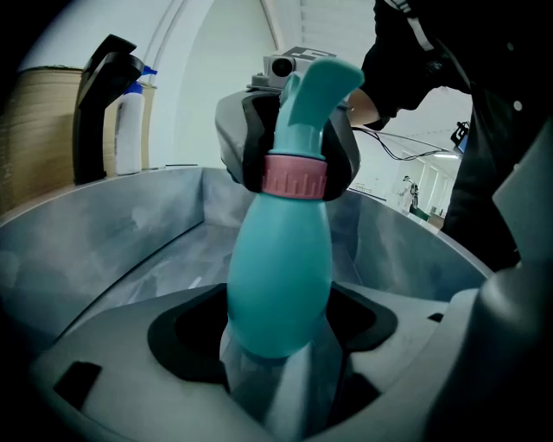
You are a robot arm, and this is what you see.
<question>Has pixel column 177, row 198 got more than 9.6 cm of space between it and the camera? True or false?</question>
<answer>true</answer>
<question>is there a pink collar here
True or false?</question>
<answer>true</answer>
